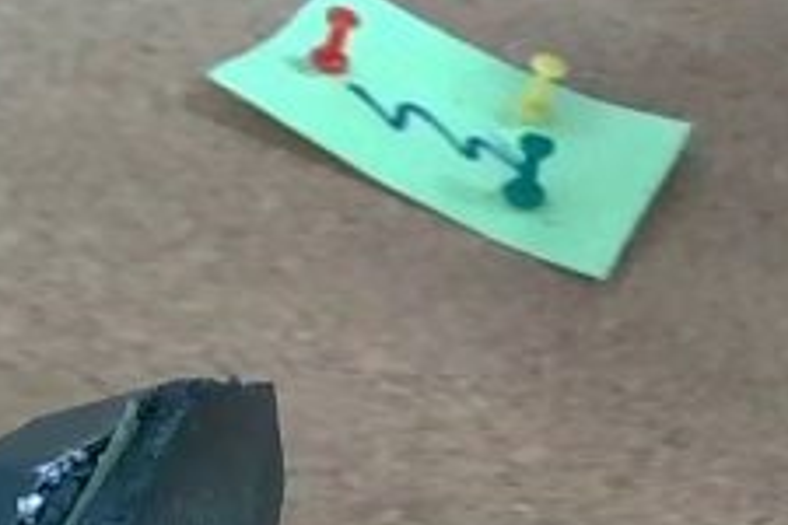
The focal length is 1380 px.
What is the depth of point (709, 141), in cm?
29.1
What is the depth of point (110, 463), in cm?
7.8
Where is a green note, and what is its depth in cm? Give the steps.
Position in the image: (565, 204)
Opposite edges: (265, 44), (645, 206)
Apparent span = sqrt((645 - 265)^2 + (206 - 44)^2) = 413 px
Physical span: about 8.1 cm
Depth = focal length * physical span / apparent span = 1380 * 8.1 / 413 = 27.1 cm
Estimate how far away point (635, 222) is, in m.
0.26
